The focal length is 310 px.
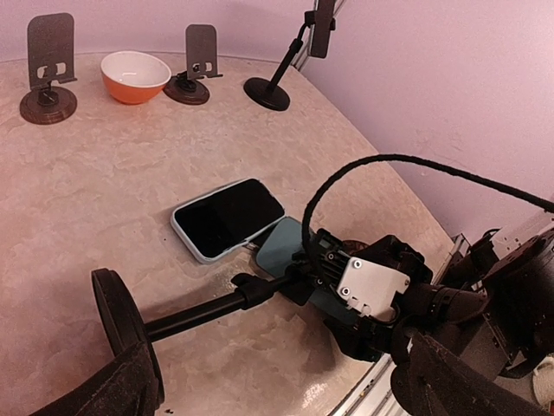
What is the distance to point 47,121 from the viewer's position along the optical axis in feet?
1.074

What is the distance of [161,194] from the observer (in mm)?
364

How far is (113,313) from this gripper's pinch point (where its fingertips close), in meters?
0.110

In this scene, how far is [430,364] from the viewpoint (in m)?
0.077

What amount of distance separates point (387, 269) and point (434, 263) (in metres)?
0.397

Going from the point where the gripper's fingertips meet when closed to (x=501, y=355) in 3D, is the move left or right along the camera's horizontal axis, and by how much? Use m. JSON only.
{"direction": "right", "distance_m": 0.157}

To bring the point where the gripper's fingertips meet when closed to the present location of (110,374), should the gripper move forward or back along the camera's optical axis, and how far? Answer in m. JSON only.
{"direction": "back", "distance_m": 0.026}

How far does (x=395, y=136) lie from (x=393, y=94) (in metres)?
0.119

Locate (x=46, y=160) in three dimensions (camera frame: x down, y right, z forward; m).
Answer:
(-0.060, -0.288, 0.301)

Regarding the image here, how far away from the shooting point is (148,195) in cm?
35.3

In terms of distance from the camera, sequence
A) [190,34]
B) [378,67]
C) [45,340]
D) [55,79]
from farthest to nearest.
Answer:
[378,67]
[190,34]
[55,79]
[45,340]

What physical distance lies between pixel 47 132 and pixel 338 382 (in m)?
0.492

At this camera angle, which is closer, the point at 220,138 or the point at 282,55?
the point at 220,138

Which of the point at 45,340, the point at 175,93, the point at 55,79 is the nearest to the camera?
the point at 45,340

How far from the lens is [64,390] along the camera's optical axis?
0.182m

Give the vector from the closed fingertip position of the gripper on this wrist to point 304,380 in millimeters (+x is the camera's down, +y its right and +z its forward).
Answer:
(137, 27, 204)

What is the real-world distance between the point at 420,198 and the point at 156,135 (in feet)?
2.296

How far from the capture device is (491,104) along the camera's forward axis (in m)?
0.597

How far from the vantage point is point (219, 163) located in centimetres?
45.1

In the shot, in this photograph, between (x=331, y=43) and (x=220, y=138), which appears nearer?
(x=220, y=138)

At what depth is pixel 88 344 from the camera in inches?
8.62

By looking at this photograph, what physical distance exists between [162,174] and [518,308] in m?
0.407

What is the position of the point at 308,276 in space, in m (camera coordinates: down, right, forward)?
(0.070, 0.032, 0.310)

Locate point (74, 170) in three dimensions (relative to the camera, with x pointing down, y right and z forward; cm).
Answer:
(-4.7, -25.1, 31.7)

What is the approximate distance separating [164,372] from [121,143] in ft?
0.986

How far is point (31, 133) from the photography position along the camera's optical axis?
309 mm

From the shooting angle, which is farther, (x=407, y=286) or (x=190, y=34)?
(x=190, y=34)
